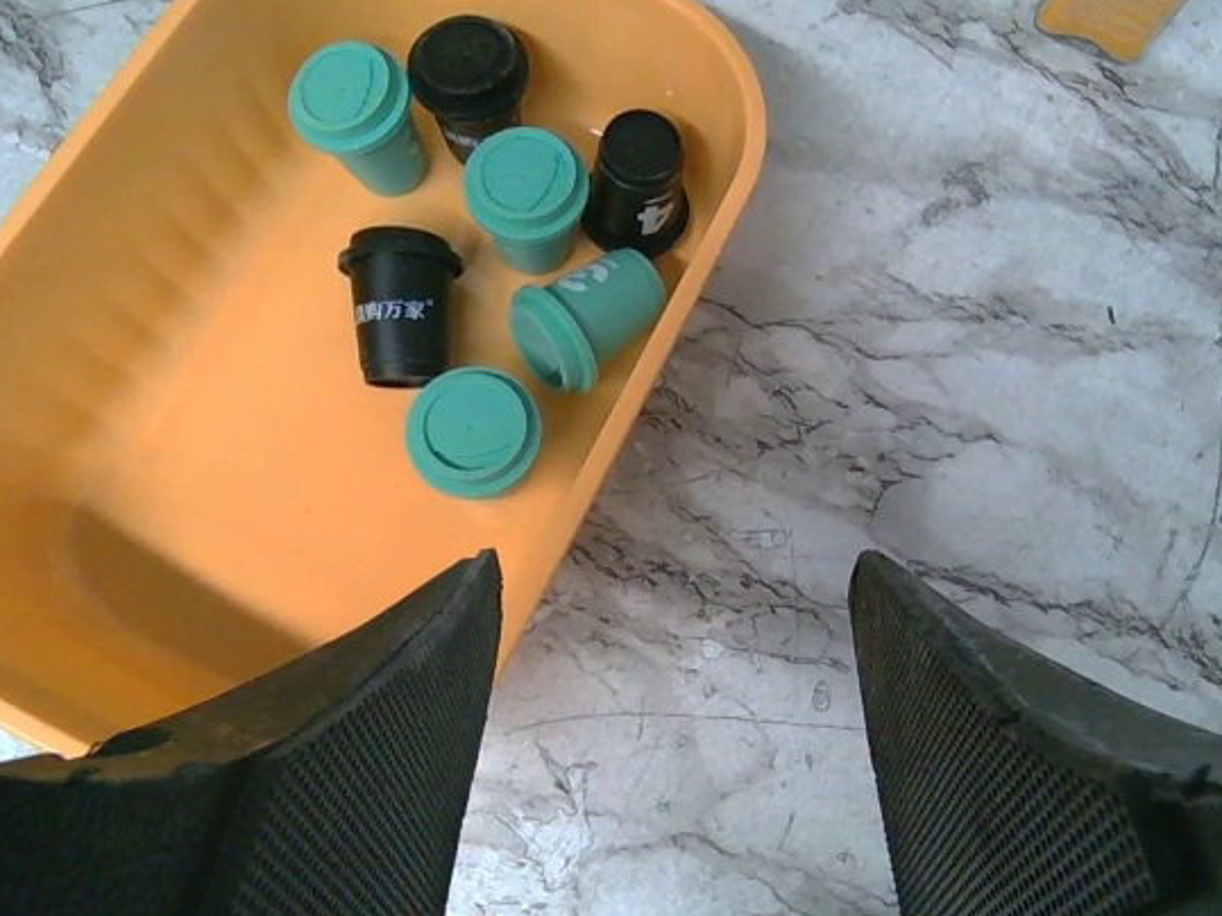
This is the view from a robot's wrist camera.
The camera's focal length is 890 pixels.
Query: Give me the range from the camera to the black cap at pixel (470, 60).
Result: It's about 263 mm away.
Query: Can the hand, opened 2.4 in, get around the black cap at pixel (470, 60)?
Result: Yes
